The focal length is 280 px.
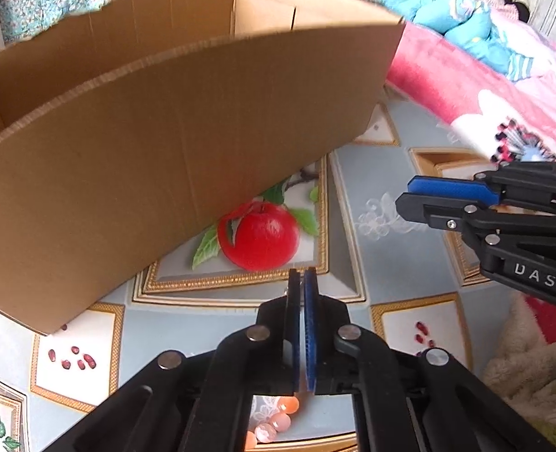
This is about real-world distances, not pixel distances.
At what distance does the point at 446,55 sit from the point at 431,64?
11.6cm

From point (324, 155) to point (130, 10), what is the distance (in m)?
0.241

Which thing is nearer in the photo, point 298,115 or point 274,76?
point 274,76

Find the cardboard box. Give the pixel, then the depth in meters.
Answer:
[151, 141], 0.093 meters

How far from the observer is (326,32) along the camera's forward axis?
0.353 ft

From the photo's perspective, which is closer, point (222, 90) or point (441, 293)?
point (222, 90)

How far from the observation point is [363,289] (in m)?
0.156

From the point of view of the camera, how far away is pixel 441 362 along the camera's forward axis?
0.061 meters

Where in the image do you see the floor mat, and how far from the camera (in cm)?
(356, 196), 19.5 cm

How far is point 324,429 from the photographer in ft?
0.362

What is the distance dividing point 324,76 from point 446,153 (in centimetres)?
16.6

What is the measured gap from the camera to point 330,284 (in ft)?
0.514

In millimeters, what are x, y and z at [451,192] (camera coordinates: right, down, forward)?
(101, -19, 142)

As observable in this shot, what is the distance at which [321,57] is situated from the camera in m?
0.121

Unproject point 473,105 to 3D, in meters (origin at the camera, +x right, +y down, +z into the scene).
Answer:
(0.255, -0.157, 0.277)

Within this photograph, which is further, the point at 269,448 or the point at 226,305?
the point at 226,305

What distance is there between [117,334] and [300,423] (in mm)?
105

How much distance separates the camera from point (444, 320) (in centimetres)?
14.6

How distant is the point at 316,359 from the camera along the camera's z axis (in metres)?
0.072
